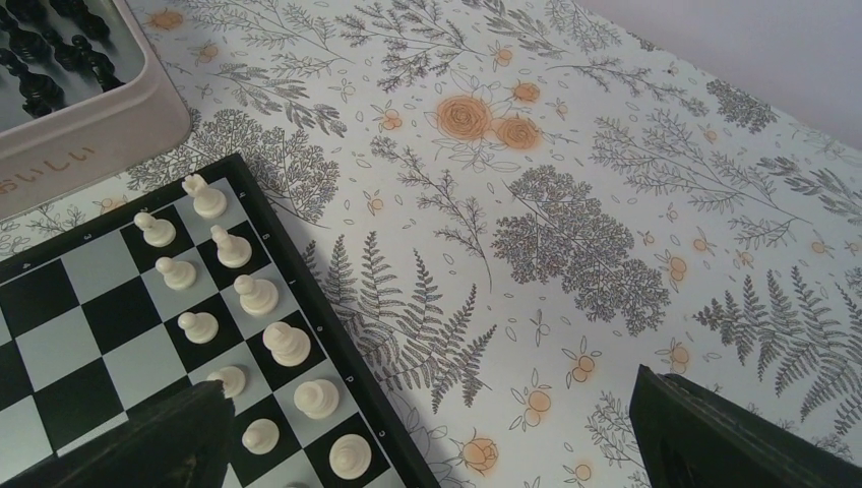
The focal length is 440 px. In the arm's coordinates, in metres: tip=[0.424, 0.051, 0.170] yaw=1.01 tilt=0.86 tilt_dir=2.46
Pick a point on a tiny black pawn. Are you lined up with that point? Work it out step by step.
Tiny black pawn: at (27, 45)
Where the gripper would land if lowered vertically: (406, 423)
Offset right in the picture ≈ -0.260 m
Offset up in the picture ≈ 0.230 m
Picture right, in the arm's axes = (cos(yaw), sin(yaw)) = (cos(1.01), sin(1.01)) = (0.532, 0.847)
Picture up, in the arm's axes = (-sin(yaw), cos(yaw)) = (-0.847, 0.532)
Move = offset right × picture right + offset up × picture up = -0.260 × (0.532, 0.847) + 0.230 × (-0.847, 0.532) = (-0.333, -0.098) m
New position = tip + move = (0.424, 0.051) + (-0.333, -0.098) = (0.091, -0.047) m
Length of the move = √((-0.333)² + (-0.098)²) = 0.347 m
Lined up (within 0.02 m)? 0.347 ≥ 0.02, so no
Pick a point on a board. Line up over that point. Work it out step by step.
Board: at (100, 356)
Where the gripper would land if lowered vertically: (406, 423)
Offset right in the picture ≈ -0.158 m
Offset up in the picture ≈ 0.030 m
Picture right, in the arm's axes = (cos(yaw), sin(yaw)) = (cos(1.01), sin(1.01)) = (0.532, 0.847)
Picture up, in the arm's axes = (-sin(yaw), cos(yaw)) = (-0.847, 0.532)
Move = offset right × picture right + offset up × picture up = -0.158 × (0.532, 0.847) + 0.030 × (-0.847, 0.532) = (-0.109, -0.118) m
New position = tip + move = (0.424, 0.051) + (-0.109, -0.118) = (0.315, -0.067) m
Length of the move = √((-0.109)² + (-0.118)²) = 0.161 m
Lined up before the move (within 0.02 m)? 0.161 ≥ 0.02, so no
